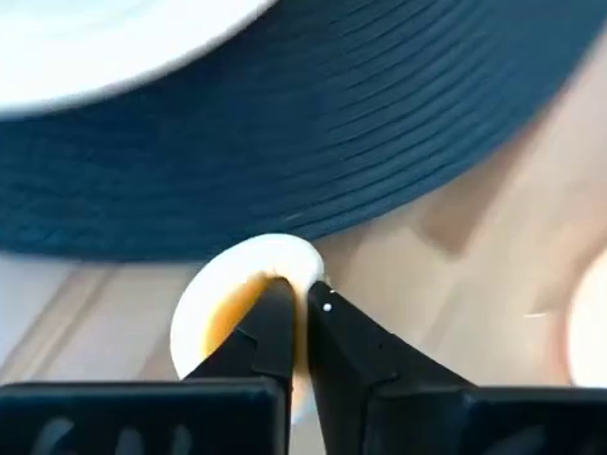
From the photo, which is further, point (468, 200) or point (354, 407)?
point (468, 200)

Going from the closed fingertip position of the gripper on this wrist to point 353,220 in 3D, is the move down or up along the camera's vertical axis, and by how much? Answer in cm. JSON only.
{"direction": "up", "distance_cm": 2.2}

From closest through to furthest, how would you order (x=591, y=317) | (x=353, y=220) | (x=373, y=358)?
(x=373, y=358) < (x=353, y=220) < (x=591, y=317)

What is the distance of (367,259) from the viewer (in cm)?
13.5

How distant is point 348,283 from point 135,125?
8.0cm

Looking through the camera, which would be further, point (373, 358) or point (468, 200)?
point (468, 200)

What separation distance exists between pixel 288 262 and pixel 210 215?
28 mm

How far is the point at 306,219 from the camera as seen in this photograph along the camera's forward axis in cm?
12.7

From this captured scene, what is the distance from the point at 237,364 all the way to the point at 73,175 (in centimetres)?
7.8

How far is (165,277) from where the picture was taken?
11.7cm

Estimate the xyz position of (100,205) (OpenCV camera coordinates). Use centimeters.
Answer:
(-5.6, -0.6, 10.9)

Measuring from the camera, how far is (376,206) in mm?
134

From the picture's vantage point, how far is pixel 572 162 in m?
0.157

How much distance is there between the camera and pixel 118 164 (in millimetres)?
110

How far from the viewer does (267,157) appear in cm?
12.3

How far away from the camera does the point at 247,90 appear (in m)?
0.120

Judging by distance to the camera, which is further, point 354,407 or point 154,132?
point 154,132

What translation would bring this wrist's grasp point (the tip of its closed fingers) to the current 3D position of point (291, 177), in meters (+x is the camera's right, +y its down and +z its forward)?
(-0.005, -0.035, 0.016)

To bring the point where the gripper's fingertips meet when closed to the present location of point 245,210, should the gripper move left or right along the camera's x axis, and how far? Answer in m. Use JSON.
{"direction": "left", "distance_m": 0.018}

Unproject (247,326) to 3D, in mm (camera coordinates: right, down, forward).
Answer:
(-11, 19, 76)

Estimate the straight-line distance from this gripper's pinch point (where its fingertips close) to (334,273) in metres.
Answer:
0.025

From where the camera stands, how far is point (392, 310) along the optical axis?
13.9 centimetres

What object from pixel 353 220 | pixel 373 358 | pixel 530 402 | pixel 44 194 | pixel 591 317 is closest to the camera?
pixel 530 402

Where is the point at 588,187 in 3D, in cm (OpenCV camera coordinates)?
(10.5, -1.5, 16.0)

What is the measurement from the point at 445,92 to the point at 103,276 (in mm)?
122

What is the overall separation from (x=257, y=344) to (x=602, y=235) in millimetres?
153

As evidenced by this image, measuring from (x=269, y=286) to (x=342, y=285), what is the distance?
0.038m
